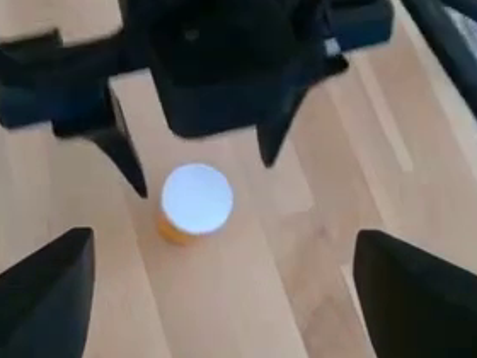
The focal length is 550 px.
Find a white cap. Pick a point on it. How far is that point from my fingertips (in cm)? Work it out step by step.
Where the fingertips would meet: pixel (226, 249), depth ≈ 10.9 cm
White cap: pixel (196, 195), depth ≈ 34.6 cm
Ahead = object depth − fingertip depth = 34.6 − 10.9 = 23.7 cm
Right of the fingertips ≈ 0.5 cm
Down from the fingertips ≈ 0.6 cm
Distance = √(ahead² + right² + down²) = √(23.7² + 0.5² + 0.6²) = 23.7 cm
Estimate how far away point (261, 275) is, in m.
0.403
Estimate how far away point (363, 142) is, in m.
0.450
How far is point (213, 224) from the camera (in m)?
0.342
